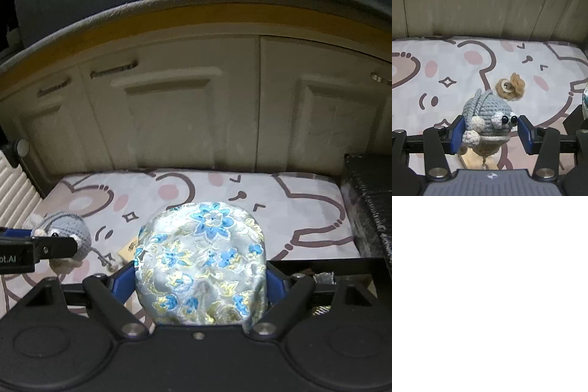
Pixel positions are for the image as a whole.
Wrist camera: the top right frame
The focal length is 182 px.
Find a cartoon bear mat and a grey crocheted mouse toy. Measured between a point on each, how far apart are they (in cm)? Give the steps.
Cartoon bear mat: pixel (399, 75), depth ≈ 36.4 cm
Grey crocheted mouse toy: pixel (486, 118), depth ≈ 14.0 cm
Difference across the image ≈ 20.1 cm
Depth difference = 36.4 − 14.0 = 22.4 cm
Total distance = √(difference across the image² + depth difference²) = √(20.1² + 22.4²) = 30.1 cm
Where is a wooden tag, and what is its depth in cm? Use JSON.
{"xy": [479, 161], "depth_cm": 25.9}
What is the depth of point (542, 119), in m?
0.360
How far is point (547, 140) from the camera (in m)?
0.088
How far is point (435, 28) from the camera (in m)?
0.443
